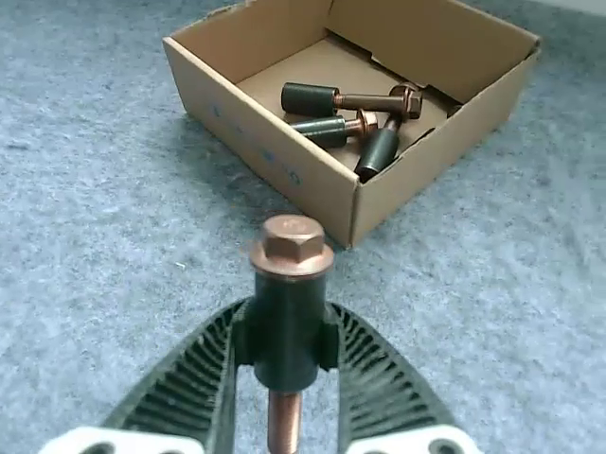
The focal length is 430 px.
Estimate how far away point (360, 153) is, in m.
0.259
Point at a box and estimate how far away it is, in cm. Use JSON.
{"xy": [232, 61], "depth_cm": 28.5}
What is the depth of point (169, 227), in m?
0.231
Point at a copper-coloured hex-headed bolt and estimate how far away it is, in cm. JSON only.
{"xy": [291, 251], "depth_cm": 9.6}
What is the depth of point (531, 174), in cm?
25.0
